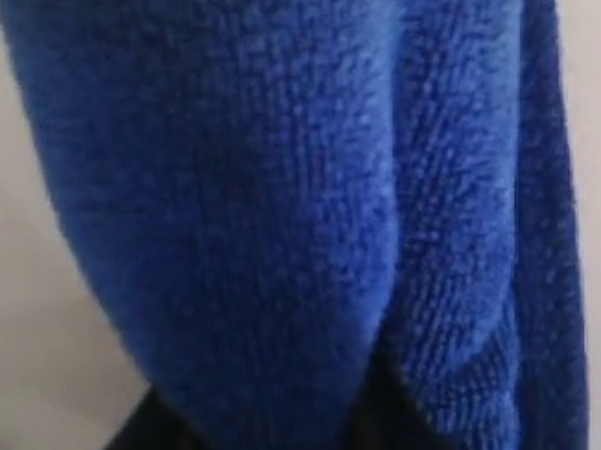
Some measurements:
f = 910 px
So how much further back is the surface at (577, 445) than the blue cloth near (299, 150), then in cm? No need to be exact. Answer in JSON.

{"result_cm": 6}

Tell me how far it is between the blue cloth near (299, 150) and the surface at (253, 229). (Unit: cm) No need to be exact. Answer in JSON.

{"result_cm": 1}

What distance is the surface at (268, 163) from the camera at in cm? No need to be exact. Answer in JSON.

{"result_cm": 8}

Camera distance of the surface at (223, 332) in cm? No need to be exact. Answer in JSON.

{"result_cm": 9}

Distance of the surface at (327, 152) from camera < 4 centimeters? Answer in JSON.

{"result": false}

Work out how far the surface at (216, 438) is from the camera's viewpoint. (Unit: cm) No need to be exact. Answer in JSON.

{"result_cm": 9}

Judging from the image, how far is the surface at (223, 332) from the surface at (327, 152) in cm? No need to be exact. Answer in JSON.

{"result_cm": 2}

